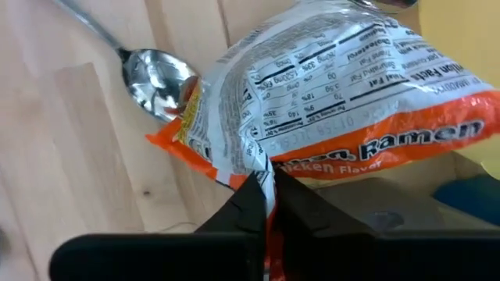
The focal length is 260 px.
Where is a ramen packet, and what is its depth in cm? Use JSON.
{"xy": [332, 101], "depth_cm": 9.3}
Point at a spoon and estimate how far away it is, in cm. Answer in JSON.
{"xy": [158, 75], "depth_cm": 15.6}
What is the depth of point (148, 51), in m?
0.159
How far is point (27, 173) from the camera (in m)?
0.180
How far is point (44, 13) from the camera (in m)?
0.159
